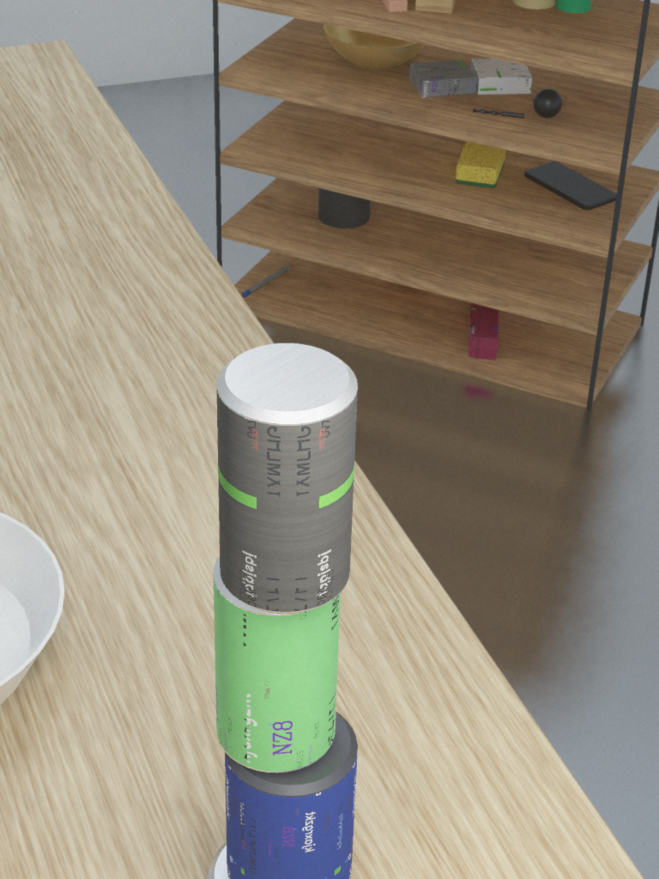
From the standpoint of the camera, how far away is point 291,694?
848mm

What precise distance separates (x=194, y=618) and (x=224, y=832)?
0.670ft

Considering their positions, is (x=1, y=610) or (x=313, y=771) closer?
(x=313, y=771)

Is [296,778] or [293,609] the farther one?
[296,778]

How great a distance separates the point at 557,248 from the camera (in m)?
2.636

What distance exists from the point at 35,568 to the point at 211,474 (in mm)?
201

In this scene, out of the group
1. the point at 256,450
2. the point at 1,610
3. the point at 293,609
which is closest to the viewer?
the point at 256,450

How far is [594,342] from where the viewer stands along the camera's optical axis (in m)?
2.655

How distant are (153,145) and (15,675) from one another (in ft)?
7.514

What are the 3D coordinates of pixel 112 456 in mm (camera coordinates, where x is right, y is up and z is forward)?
(-181, -14, 1362)

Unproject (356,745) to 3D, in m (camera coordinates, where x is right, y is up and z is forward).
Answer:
(0.015, -0.171, 0.909)

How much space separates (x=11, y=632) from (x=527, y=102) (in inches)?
59.99

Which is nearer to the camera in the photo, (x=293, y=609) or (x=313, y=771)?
(x=293, y=609)

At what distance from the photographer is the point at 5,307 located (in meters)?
1.551

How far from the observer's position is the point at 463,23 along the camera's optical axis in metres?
2.350

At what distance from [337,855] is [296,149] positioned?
71.66 inches

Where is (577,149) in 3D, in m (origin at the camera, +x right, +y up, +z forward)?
(0.354, 0.413, 2.325)

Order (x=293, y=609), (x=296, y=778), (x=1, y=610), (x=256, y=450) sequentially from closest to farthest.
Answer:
(x=256, y=450) → (x=293, y=609) → (x=296, y=778) → (x=1, y=610)

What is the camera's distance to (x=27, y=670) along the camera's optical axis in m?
1.117

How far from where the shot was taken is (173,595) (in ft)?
4.007

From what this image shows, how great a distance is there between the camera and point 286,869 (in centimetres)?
91.4

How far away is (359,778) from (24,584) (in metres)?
0.299

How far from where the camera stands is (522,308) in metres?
2.488
